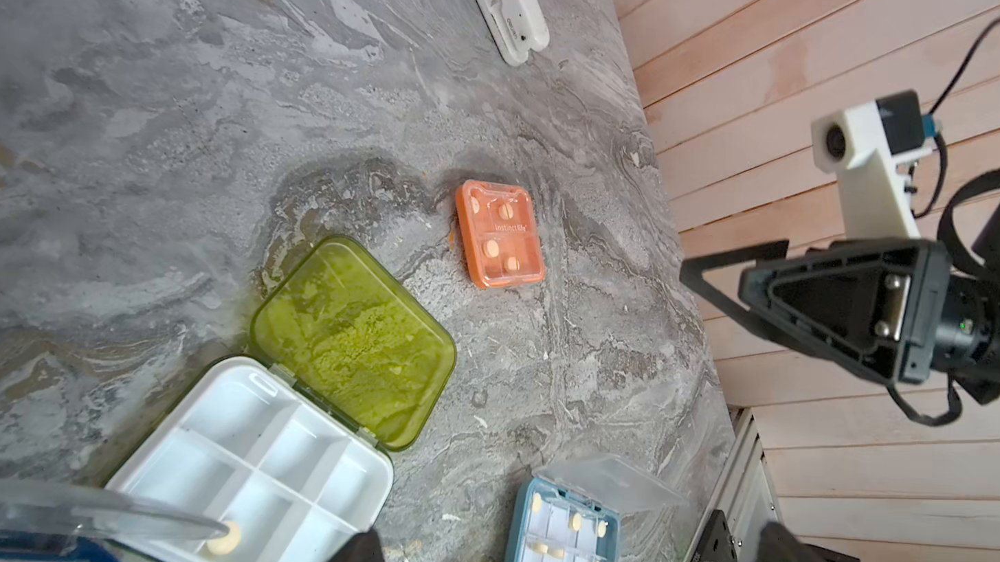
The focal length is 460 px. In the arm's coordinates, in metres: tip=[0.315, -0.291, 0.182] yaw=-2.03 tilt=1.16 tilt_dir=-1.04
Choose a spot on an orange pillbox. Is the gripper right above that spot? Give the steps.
Orange pillbox: at (495, 209)
Where the gripper would land: (272, 523)
Gap right in the image ≈ 0.099 m
Gap up in the image ≈ 0.177 m
Image right, in the arm's axes = (cos(yaw), sin(yaw)) = (cos(-2.03), sin(-2.03)) = (-0.443, -0.896)
Image up, in the arm's axes = (-sin(yaw), cos(yaw)) = (0.896, -0.443)
Move = gap right * image right + gap up * image up = 0.099 * (-0.443, -0.896) + 0.177 * (0.896, -0.443) = (0.115, -0.167) m
Target = tip + move = (0.315, -0.291) + (0.115, -0.167) = (0.430, -0.458) m
Length of the move = sqrt(0.115^2 + (-0.167)^2) = 0.203 m
Lined up (within 0.02 m)? 0.203 >= 0.02, so no
